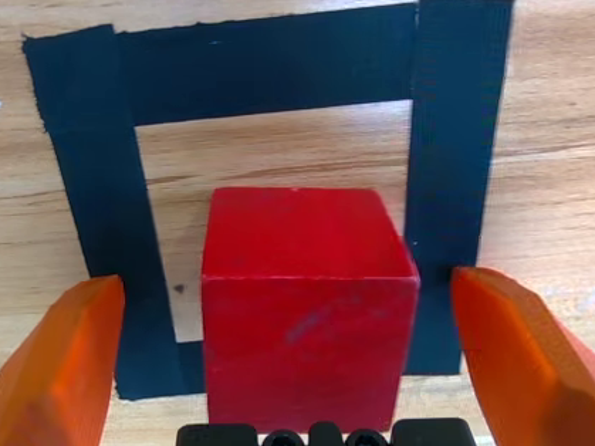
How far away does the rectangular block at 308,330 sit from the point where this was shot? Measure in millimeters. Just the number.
104

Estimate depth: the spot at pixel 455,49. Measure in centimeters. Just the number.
12.5

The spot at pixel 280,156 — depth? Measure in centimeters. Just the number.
13.3

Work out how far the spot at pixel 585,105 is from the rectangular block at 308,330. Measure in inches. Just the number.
3.3

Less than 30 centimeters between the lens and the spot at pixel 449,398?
Yes.

